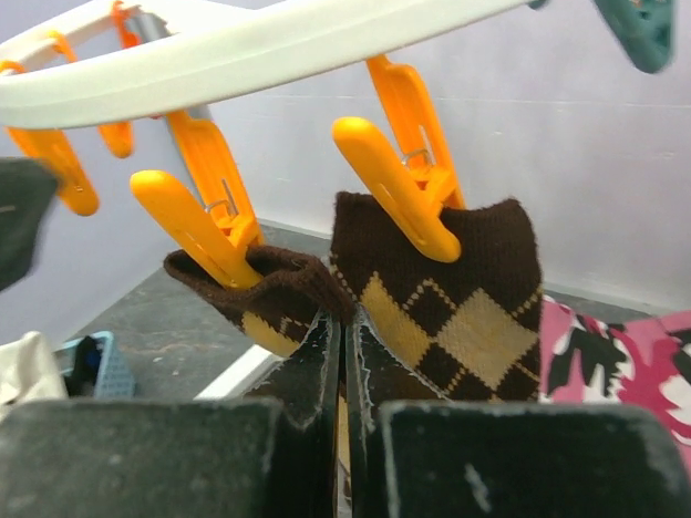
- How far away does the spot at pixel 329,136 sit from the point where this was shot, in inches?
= 28
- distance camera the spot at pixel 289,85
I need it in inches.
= 28
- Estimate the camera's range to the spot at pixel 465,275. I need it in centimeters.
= 15
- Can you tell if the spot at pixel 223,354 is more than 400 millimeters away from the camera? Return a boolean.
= True
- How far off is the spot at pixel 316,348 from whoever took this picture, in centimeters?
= 10
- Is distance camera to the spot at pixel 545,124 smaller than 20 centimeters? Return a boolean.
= False
